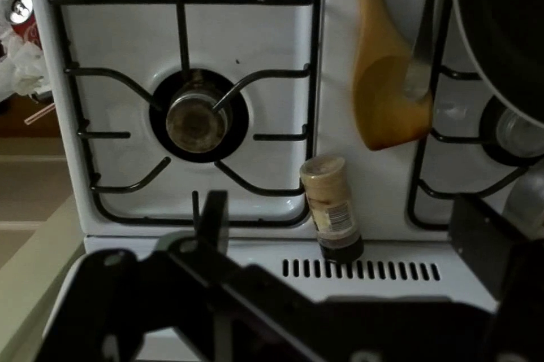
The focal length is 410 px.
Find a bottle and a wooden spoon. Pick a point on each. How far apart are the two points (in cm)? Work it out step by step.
Bottle: pixel (323, 177), depth ≈ 37.0 cm
Wooden spoon: pixel (391, 117), depth ≈ 37.8 cm
Gap in the image plane ≈ 8.3 cm
Depth gap = 37.8 − 37.0 = 0.8 cm
Distance = √(gap in the image plane² + depth gap²) = √(8.3² + 0.8²) = 8.3 cm
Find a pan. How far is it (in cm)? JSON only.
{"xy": [534, 1], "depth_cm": 30.6}
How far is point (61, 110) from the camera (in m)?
0.397
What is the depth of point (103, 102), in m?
0.407
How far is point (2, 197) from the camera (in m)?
1.104
